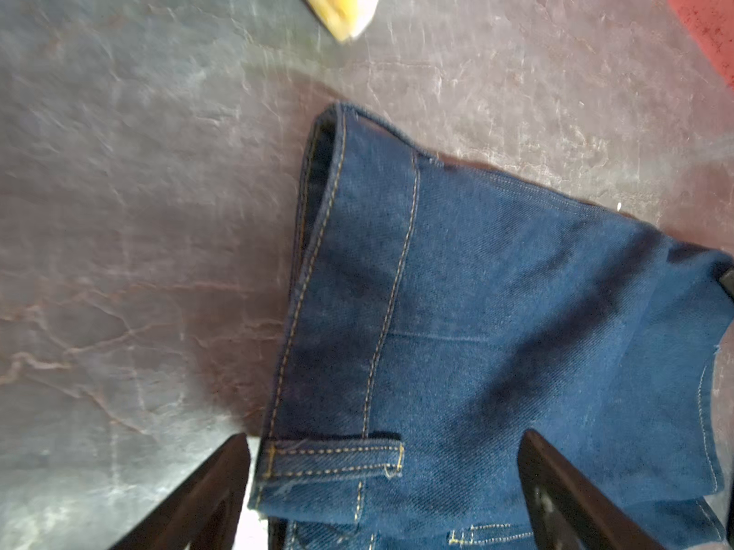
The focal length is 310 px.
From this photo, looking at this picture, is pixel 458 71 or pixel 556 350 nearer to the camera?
pixel 556 350

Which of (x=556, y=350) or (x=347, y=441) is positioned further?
(x=556, y=350)

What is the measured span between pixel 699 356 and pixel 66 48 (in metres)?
0.475

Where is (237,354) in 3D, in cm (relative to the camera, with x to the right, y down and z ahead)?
(-5.6, 3.2, 13.9)

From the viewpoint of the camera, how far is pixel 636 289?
0.689 ft

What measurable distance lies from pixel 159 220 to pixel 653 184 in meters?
0.444

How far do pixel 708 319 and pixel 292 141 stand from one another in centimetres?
38.7

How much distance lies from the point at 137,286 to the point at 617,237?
0.301m

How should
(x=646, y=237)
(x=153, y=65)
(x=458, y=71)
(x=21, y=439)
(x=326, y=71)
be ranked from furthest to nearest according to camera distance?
1. (x=646, y=237)
2. (x=458, y=71)
3. (x=326, y=71)
4. (x=153, y=65)
5. (x=21, y=439)

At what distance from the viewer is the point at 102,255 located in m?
0.122

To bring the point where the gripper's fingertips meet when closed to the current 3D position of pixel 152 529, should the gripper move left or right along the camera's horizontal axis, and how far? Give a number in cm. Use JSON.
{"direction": "left", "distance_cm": 4.7}

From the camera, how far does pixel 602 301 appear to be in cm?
20.1

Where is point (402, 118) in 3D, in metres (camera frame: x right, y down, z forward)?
(0.022, -0.087, 0.182)

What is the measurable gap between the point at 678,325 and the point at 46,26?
439 mm

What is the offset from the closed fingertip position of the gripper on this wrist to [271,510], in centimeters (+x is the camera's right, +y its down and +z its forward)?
(-3.6, 2.2, 1.0)

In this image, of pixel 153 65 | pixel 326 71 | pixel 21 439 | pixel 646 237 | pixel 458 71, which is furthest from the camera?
pixel 646 237

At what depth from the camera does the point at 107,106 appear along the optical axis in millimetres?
125

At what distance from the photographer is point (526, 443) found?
88 mm

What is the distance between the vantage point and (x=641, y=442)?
247mm

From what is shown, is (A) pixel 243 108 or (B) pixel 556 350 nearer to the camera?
(A) pixel 243 108

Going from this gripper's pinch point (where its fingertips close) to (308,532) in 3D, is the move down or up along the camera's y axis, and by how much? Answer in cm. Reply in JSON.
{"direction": "down", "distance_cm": 4.0}

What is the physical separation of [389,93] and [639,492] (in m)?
0.340

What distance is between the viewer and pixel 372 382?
0.423ft

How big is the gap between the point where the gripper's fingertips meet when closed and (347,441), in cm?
2.8

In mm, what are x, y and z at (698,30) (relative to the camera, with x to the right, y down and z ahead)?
(469, -323, 409)

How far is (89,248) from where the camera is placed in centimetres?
12.0

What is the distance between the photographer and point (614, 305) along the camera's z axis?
0.199 metres
